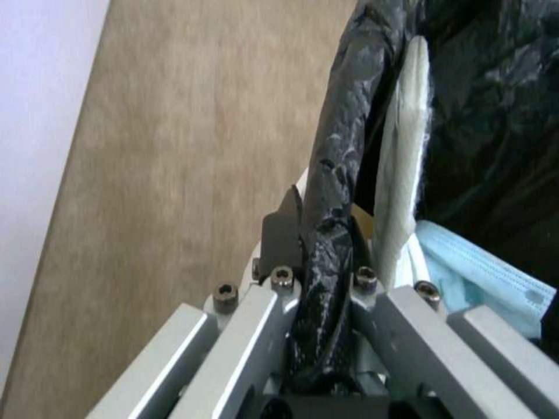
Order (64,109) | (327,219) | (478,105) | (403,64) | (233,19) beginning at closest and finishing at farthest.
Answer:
(327,219)
(403,64)
(478,105)
(64,109)
(233,19)

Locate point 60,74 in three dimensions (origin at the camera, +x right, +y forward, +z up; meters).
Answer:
(-0.348, 0.450, 0.161)

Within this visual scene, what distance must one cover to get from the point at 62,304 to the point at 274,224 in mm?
433

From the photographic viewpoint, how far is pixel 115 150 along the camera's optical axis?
51.7 cm

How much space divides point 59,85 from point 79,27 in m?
0.116

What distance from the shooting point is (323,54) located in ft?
2.399

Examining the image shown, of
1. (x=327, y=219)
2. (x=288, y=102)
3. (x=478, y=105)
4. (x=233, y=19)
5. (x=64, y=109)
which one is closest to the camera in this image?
(x=327, y=219)

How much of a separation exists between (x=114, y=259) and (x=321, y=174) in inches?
17.16

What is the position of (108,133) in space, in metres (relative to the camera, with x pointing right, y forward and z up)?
(-0.319, 0.528, 0.106)

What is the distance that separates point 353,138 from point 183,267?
40.0cm

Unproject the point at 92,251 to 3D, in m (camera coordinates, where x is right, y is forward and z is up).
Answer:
(-0.291, 0.441, -0.049)

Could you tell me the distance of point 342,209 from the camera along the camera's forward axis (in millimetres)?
108

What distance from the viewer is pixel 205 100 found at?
599 millimetres

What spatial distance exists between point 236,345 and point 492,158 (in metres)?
0.182

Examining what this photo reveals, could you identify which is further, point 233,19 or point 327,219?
point 233,19

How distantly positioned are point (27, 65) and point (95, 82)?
0.674 feet

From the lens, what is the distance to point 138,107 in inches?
22.15

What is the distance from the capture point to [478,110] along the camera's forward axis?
168 mm

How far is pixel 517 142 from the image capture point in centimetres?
16.7

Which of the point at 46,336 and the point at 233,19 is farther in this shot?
the point at 233,19

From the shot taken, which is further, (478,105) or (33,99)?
(33,99)

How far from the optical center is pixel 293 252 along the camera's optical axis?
0.108 m

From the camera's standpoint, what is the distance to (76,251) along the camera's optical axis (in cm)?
43.7
